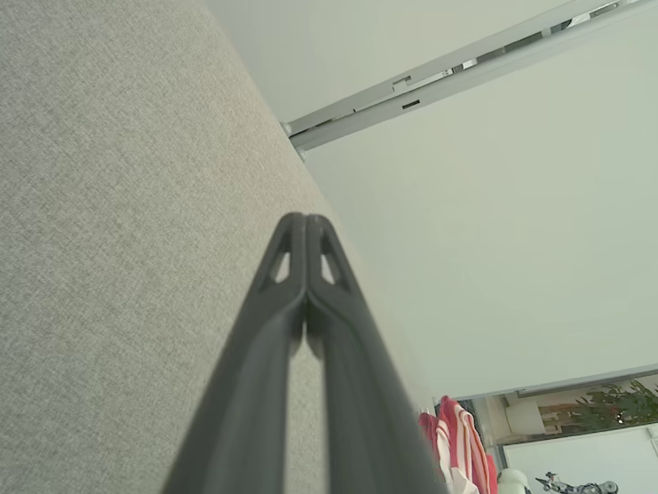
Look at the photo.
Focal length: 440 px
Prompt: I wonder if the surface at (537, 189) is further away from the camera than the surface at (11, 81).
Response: yep

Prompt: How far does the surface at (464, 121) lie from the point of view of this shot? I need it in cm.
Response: 85.3 cm

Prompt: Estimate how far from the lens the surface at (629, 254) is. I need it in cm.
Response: 103.7 cm

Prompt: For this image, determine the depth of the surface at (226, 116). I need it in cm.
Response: 35.0 cm

